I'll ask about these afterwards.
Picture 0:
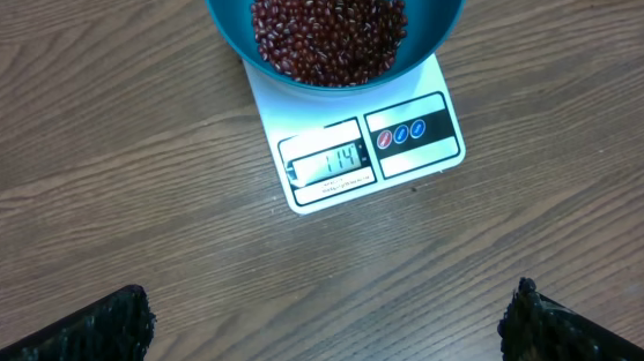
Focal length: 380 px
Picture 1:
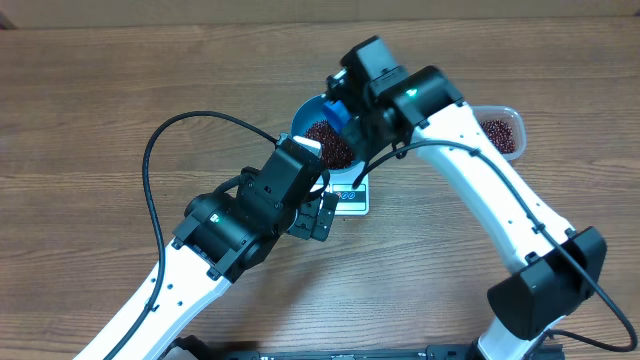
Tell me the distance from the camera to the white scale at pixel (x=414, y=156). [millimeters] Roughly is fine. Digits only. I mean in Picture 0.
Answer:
303
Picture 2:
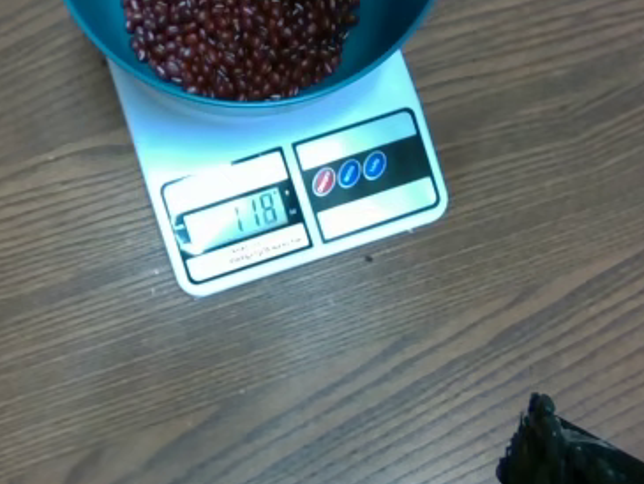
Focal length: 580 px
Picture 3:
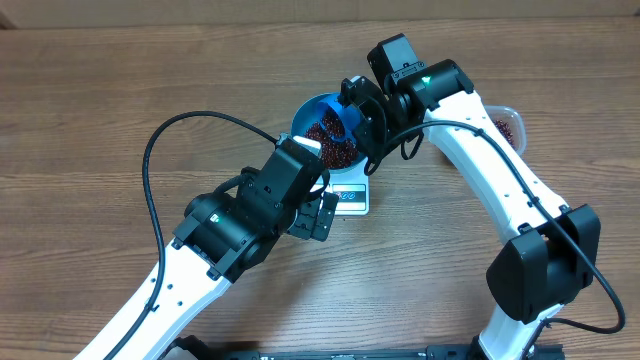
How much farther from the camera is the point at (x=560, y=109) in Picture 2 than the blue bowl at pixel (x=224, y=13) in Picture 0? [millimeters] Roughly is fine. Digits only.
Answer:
106
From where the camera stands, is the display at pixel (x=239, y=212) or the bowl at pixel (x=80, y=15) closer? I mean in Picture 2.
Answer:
bowl
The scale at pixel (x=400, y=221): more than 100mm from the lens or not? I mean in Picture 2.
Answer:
yes
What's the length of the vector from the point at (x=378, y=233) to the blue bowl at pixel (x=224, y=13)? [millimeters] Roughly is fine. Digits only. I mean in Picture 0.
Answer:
202
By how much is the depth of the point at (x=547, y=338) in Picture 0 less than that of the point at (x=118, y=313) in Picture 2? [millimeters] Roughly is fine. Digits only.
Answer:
222
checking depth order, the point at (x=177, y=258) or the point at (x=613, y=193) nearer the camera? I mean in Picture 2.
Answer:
point at (x=177, y=258)
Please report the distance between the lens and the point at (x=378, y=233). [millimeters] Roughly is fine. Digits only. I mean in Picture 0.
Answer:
314
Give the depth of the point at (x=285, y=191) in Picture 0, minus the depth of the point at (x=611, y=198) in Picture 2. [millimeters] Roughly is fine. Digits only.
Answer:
-48
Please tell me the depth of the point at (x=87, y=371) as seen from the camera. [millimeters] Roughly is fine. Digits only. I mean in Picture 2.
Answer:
297
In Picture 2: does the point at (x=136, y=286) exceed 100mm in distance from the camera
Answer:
yes
